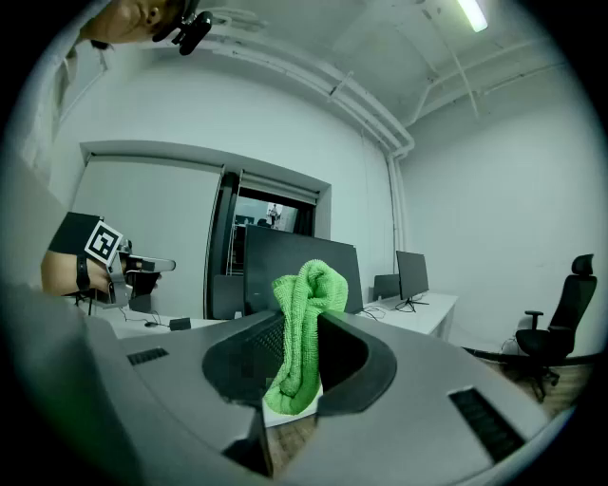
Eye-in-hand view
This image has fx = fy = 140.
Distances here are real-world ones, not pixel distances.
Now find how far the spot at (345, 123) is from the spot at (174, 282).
232.7 centimeters
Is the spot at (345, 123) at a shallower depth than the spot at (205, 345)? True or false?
False
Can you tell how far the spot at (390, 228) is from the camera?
164.5 centimeters
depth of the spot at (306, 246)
56.0 centimeters
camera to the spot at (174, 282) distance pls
71.9 centimeters
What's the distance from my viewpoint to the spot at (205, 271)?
83.7 centimeters
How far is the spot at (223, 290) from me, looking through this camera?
67.8 centimeters
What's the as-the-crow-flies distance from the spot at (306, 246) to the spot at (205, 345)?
51.7 centimeters
